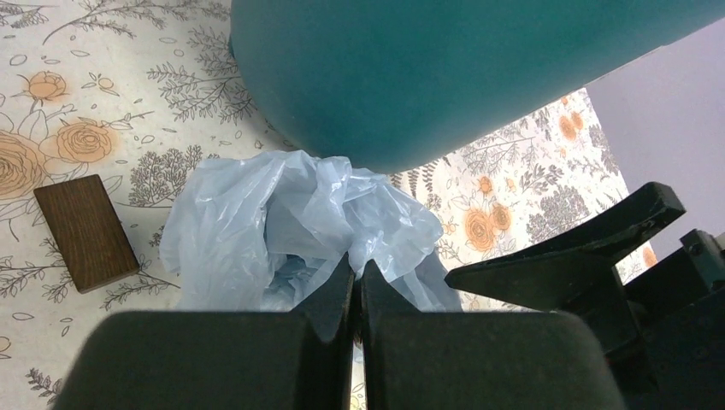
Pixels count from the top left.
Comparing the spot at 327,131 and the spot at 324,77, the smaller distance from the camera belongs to the spot at 324,77.
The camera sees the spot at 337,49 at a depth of 17.6 centimetres.
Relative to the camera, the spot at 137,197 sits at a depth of 22.6 centimetres.
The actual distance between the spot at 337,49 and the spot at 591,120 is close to 56.4 centimetres.
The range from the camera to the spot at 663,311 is 17.9 centimetres.
